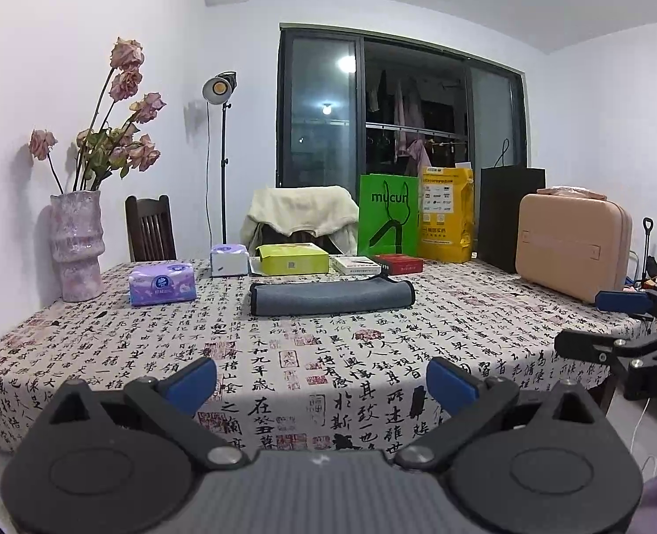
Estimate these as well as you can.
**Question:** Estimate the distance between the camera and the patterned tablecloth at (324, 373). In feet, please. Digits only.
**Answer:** 1.2

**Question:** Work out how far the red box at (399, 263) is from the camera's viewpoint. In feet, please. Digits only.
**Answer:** 2.7

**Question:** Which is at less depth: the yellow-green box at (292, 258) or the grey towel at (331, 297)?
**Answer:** grey towel

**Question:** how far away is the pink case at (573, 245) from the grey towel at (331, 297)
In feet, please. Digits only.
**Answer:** 1.8

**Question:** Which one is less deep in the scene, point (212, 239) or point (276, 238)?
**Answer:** point (276, 238)

